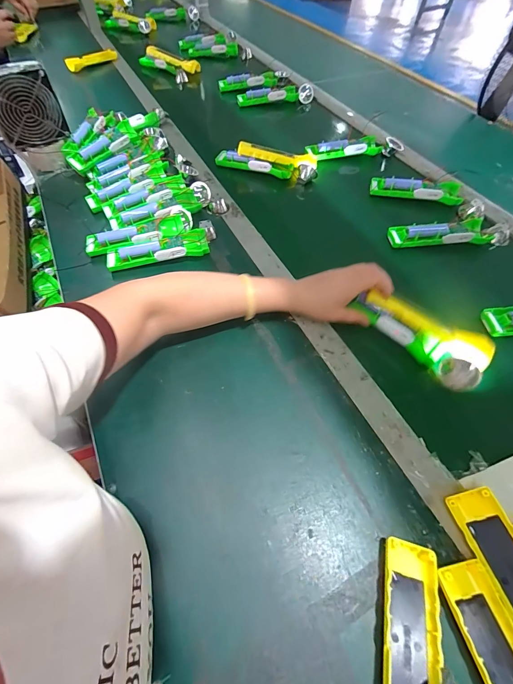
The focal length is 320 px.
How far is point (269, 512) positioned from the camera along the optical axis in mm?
355

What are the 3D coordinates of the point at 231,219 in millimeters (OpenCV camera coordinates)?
(-49, -234, 593)

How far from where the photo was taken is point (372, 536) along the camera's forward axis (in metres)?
0.348

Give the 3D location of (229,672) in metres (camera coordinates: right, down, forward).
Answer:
(-0.025, 0.276, 0.293)

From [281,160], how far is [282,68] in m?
0.551

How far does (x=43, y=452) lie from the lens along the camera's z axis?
0.201 metres

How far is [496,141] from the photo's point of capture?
0.954 m

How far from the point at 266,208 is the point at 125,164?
0.331 metres

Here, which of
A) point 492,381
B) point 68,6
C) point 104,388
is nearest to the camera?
point 104,388

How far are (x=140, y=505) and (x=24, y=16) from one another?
1792mm

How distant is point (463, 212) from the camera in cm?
64.5

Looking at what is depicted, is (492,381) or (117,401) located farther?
(492,381)

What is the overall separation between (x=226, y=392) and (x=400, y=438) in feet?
0.693

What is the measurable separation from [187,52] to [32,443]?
4.708ft

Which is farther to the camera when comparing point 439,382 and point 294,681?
point 439,382

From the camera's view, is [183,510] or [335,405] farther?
[335,405]

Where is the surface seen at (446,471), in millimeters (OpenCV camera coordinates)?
(207, 141, 385)

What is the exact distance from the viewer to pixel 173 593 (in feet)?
1.040

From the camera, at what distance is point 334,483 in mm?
370

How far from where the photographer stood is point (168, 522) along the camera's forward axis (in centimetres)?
34.6

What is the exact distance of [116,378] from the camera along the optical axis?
0.414 meters

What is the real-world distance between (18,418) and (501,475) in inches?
17.24

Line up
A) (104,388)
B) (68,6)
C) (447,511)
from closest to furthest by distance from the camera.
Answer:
(447,511) < (104,388) < (68,6)
